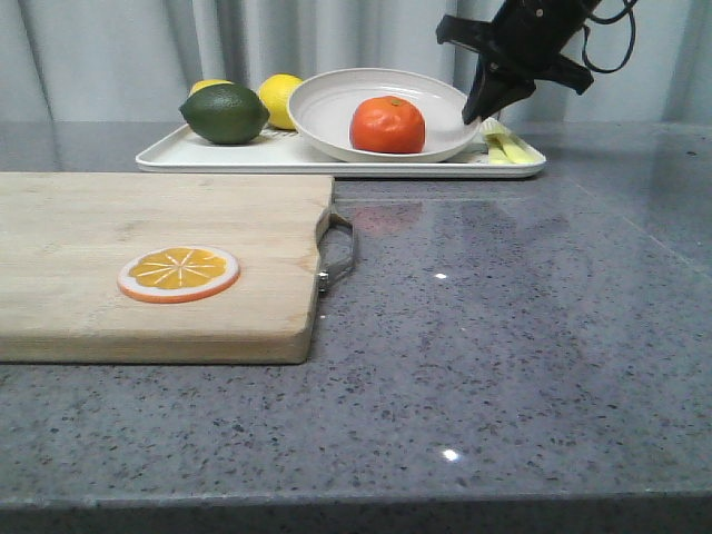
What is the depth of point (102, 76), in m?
0.737
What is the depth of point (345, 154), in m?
0.490
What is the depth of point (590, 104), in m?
0.801
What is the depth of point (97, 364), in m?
0.231
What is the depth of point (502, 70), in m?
0.505
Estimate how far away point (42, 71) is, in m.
0.737
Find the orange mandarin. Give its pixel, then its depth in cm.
(378, 124), 47.8 cm
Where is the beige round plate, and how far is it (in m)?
(323, 108), 0.593 m
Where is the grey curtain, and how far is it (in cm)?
(665, 78), 74.8 cm
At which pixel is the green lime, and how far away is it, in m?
(215, 114), 0.573 m
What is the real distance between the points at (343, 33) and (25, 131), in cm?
45.2
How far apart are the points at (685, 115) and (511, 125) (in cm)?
30.1
